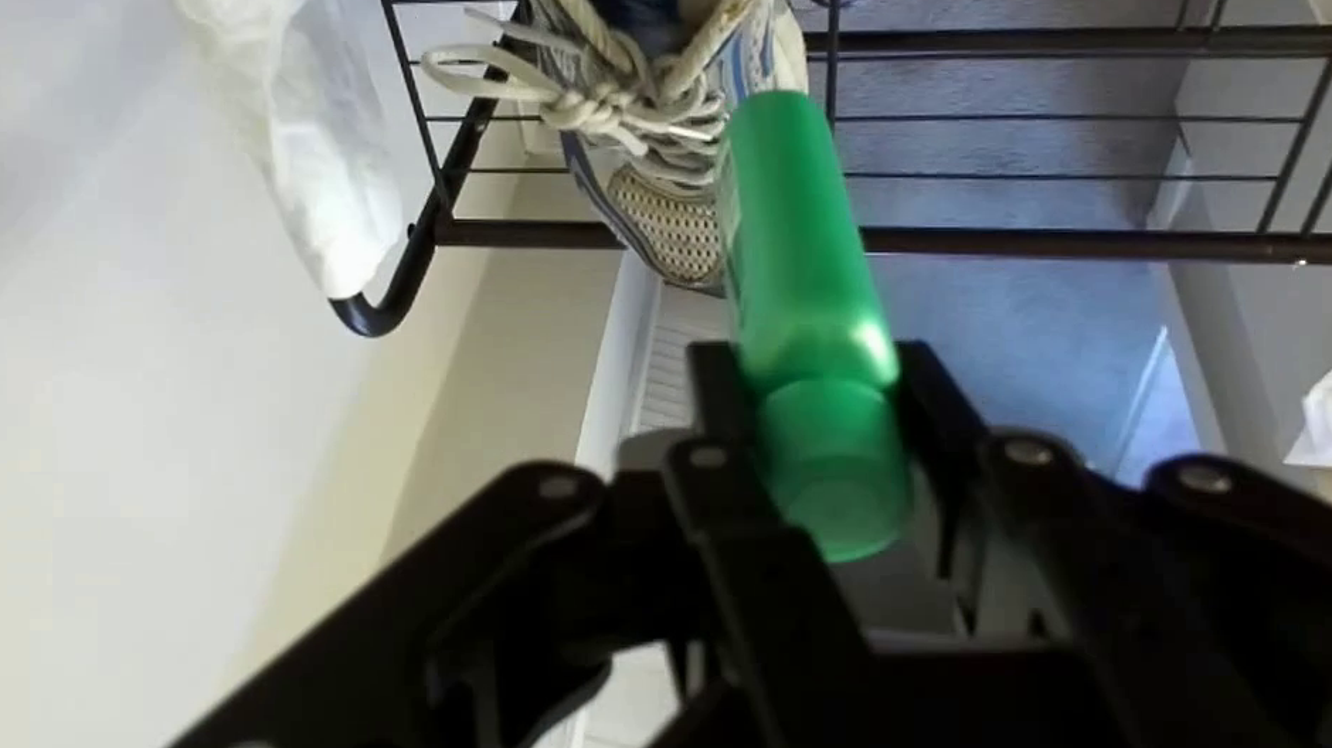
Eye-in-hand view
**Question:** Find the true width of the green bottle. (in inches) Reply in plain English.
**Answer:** Width-wise, the green bottle comes in at 0.9 in.

